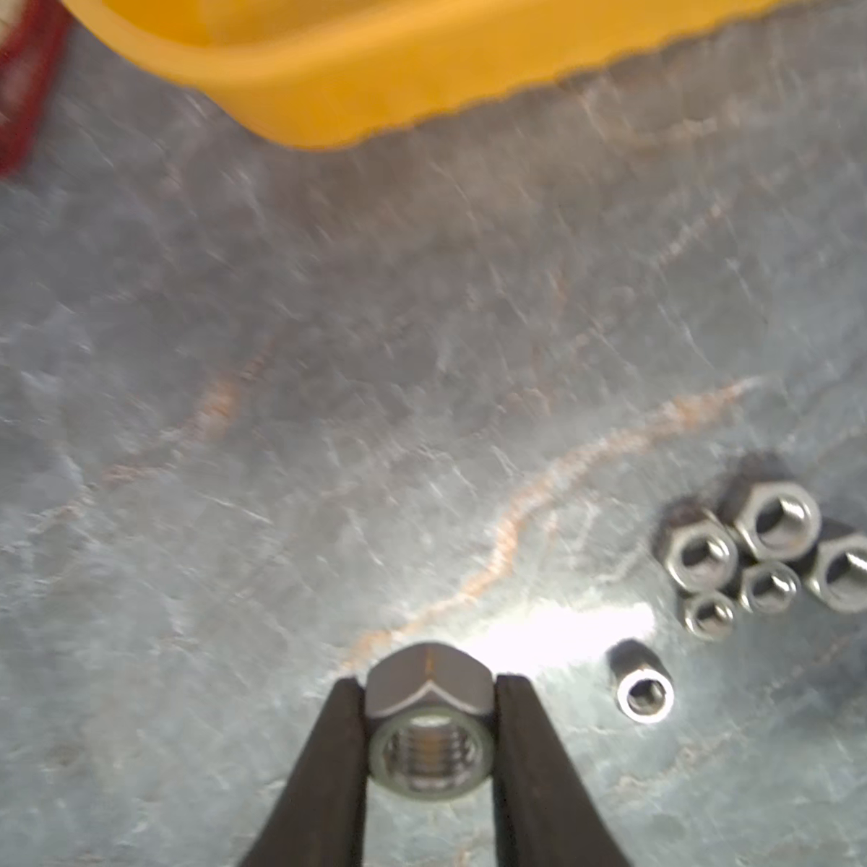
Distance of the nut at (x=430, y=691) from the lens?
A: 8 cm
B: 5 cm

A: 8 cm

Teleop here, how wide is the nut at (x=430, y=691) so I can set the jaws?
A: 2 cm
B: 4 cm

A: 2 cm

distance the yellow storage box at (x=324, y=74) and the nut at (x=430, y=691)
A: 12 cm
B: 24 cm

A: 12 cm

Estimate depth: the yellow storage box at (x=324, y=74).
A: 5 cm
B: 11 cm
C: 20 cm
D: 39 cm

B: 11 cm

